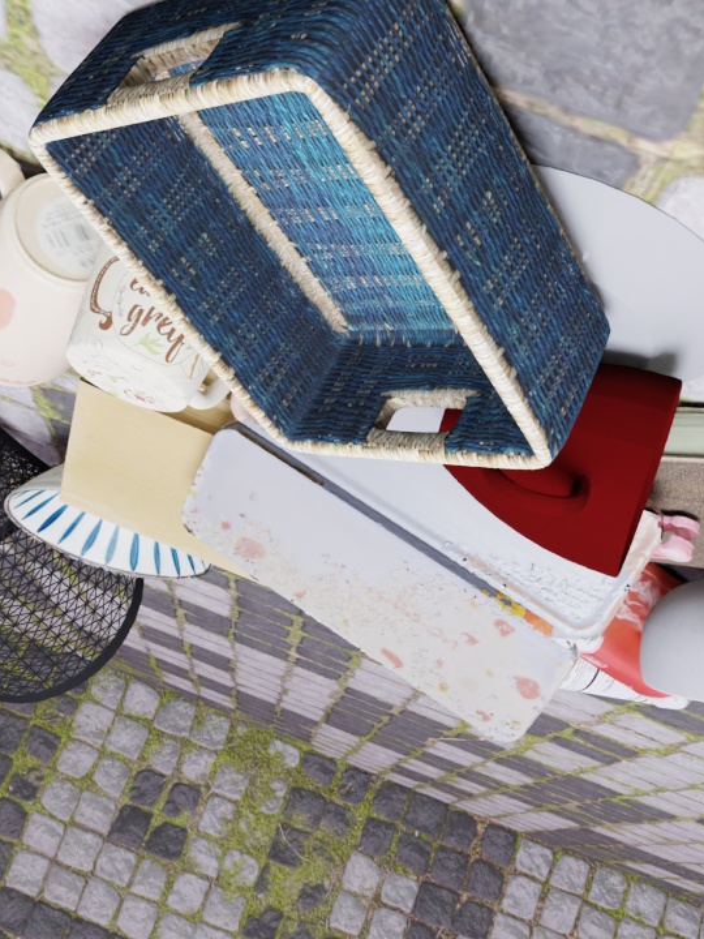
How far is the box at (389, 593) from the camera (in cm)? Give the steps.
Opposite edges: (215, 434), (572, 678)
True span ≈ 21.7 cm
Span in pixels = √((572 − 215)² + (678 − 434)²) = 432 px
Focal length ≈ 1200 px
Distance from the camera = focal length × true span ÷ span in pixels = 1200 × 21.7 ÷ 432 = 60.3 cm
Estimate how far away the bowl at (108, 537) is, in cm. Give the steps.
Opposite edges: (33, 477), (184, 578)
True span ≈ 15.1 cm
Span in pixels = √((184 − 33)² + (578 − 477)²) = 182 px
Distance from the camera = focal length × true span ÷ span in pixels = 1200 × 15.1 ÷ 182 = 99.6 cm
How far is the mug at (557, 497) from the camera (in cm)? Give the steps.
Opposite edges: (632, 366), (560, 557)
True span ≈ 8.5 cm
Span in pixels = √((632 − 560)² + (557 − 366)²) = 204 px
Distance from the camera = focal length × true span ÷ span in pixels = 1200 × 8.5 ÷ 204 = 50.0 cm
